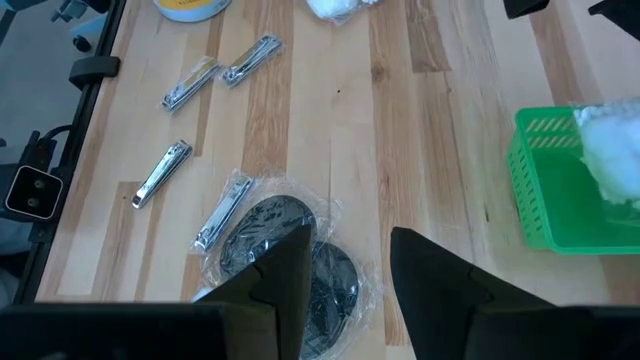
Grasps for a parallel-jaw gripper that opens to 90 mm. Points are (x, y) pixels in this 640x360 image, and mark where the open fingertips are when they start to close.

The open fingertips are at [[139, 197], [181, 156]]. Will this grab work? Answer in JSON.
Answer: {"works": false, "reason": "too_narrow"}

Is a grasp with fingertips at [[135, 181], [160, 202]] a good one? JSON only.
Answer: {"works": true}

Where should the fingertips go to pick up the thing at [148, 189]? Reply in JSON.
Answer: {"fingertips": [[150, 166], [174, 183]]}

